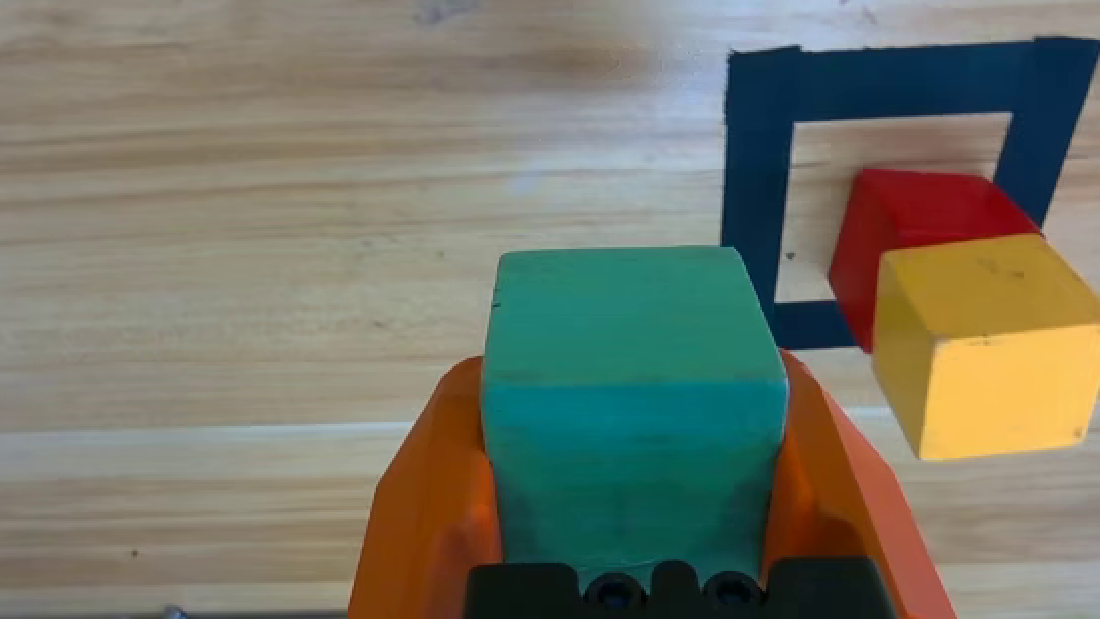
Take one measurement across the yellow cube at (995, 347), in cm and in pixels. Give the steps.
Physical size ≈ 5.3 cm
Endpoints: (984, 240), (1006, 452)
Apparent size = √((1006 − 984)² + (452 − 240)²) = 213 px
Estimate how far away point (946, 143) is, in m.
0.23
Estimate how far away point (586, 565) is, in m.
0.12
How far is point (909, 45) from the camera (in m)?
0.22
